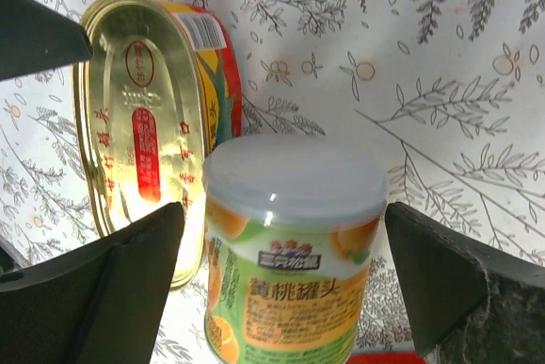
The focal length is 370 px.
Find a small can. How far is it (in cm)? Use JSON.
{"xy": [296, 203], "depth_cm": 12.2}
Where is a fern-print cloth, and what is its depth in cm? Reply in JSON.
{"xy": [426, 48], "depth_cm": 15.6}
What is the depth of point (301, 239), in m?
0.121
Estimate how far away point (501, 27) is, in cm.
14.4
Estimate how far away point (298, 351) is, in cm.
13.8
